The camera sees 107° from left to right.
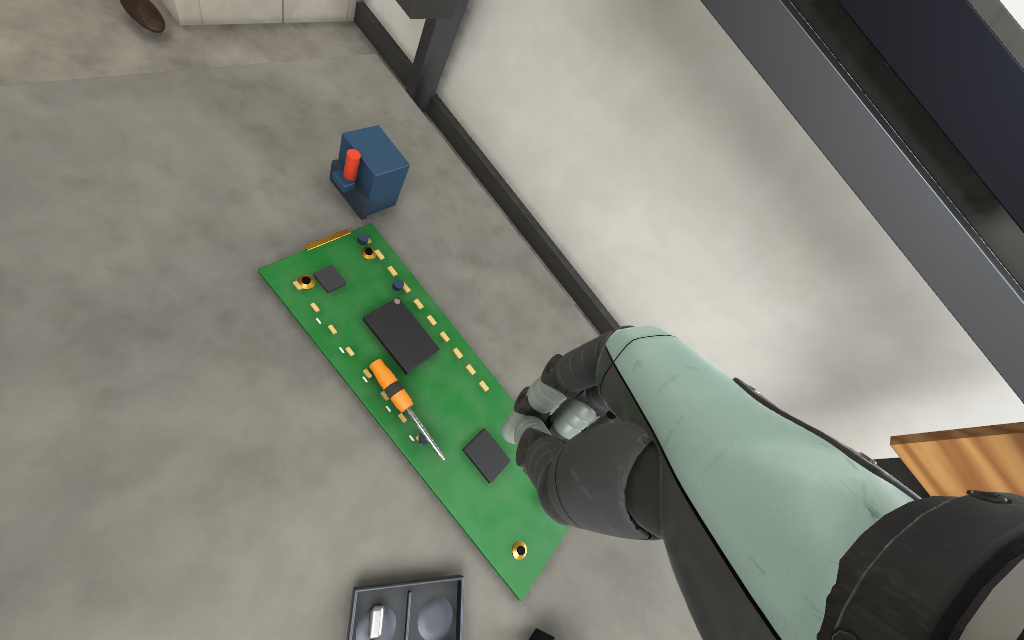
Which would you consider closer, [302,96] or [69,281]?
[69,281]

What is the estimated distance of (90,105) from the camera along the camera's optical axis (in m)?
0.444

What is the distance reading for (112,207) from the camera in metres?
0.416

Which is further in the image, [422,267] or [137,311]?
[422,267]

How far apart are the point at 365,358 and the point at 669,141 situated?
3.953ft

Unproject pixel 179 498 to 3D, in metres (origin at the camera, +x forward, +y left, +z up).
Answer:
(0.354, 0.306, -0.164)

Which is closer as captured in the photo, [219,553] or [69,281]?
[219,553]

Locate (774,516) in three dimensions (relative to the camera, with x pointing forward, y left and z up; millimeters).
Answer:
(63, -43, -32)

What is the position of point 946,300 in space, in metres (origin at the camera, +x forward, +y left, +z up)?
(0.604, -0.682, 0.031)

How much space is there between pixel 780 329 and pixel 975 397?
48.0cm

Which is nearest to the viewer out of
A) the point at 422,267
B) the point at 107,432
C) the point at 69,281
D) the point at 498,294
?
the point at 107,432

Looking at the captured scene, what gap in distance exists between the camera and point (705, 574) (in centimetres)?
6.6

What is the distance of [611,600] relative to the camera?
0.512 m

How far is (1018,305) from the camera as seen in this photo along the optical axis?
0.558 m

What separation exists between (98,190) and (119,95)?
140 mm

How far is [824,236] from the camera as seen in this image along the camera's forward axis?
1106mm

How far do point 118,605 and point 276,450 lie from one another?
0.493ft

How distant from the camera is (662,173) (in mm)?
1304

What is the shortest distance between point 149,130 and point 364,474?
48.5cm

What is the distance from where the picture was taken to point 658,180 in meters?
1.324

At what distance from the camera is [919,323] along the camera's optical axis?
1.066 m

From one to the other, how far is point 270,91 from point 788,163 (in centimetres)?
124.1

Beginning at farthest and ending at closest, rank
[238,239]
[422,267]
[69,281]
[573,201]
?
1. [573,201]
2. [422,267]
3. [238,239]
4. [69,281]
